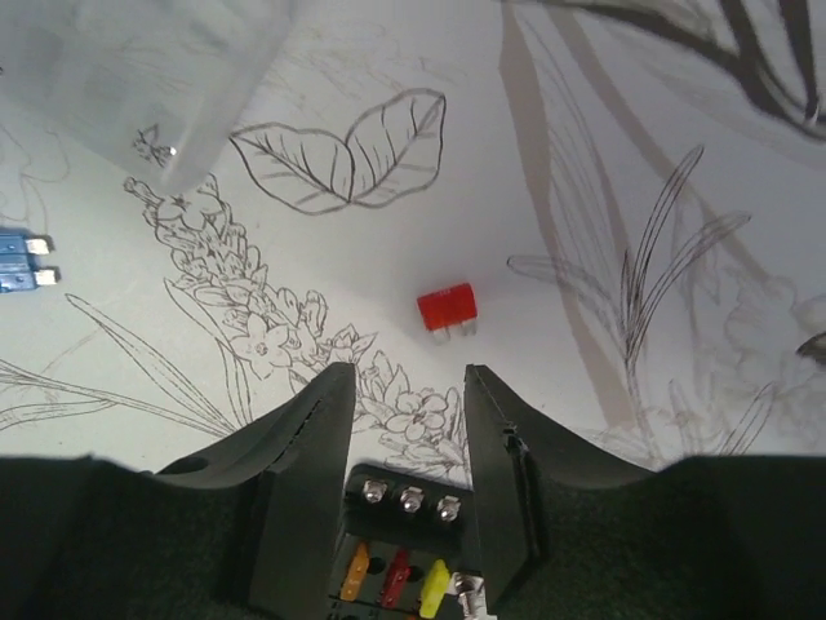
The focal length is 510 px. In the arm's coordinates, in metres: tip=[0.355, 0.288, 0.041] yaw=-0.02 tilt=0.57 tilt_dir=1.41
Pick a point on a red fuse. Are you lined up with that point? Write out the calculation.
Red fuse: pixel (445, 309)
Where the gripper would land: (393, 337)
Gap right in the picture ≈ 0.018 m
Gap up in the picture ≈ 0.011 m
Picture right, in the arm's axes = (cos(yaw), sin(yaw)) = (cos(-0.02), sin(-0.02)) = (1.000, -0.020)
Picture up, in the arm's axes = (-sin(yaw), cos(yaw)) = (0.020, 1.000)
Move = gap right × picture right + gap up × picture up = 0.018 × (1.000, -0.020) + 0.011 × (0.020, 1.000) = (0.018, 0.011) m
Target = tip + move = (0.355, 0.288) + (0.018, 0.011) = (0.373, 0.299) m
Distance to move = √(0.018² + 0.011²) = 0.021 m
Lined up (within 0.02 m)? 0.021 ≥ 0.02, so no
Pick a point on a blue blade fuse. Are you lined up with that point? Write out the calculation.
Blue blade fuse: pixel (21, 274)
Where the gripper would land: (393, 337)
Gap right in the picture ≈ -0.118 m
Gap up in the picture ≈ 0.027 m
Picture right, in the arm's axes = (cos(yaw), sin(yaw)) = (cos(-0.02), sin(-0.02)) = (1.000, -0.020)
Picture up, in the arm's axes = (-sin(yaw), cos(yaw)) = (0.020, 1.000)
Move = gap right × picture right + gap up × picture up = -0.118 × (1.000, -0.020) + 0.027 × (0.020, 1.000) = (-0.117, 0.029) m
Target = tip + move = (0.355, 0.288) + (-0.117, 0.029) = (0.238, 0.317) m
Distance to move = √((-0.117)² + 0.029²) = 0.121 m
Lined up (within 0.02 m)? 0.121 ≥ 0.02, so no
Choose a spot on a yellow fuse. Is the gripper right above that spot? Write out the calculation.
Yellow fuse: pixel (436, 581)
Where the gripper would land: (393, 337)
Gap right in the picture ≈ 0.013 m
Gap up in the picture ≈ -0.086 m
Picture right, in the arm's axes = (cos(yaw), sin(yaw)) = (cos(-0.02), sin(-0.02)) = (1.000, -0.020)
Picture up, in the arm's axes = (-sin(yaw), cos(yaw)) = (0.020, 1.000)
Move = gap right × picture right + gap up × picture up = 0.013 × (1.000, -0.020) + (-0.086) × (0.020, 1.000) = (0.011, -0.086) m
Target = tip + move = (0.355, 0.288) + (0.011, -0.086) = (0.366, 0.202) m
Distance to move = √(0.011² + (-0.086)²) = 0.087 m
Lined up (within 0.02 m)? 0.087 ≥ 0.02, so no
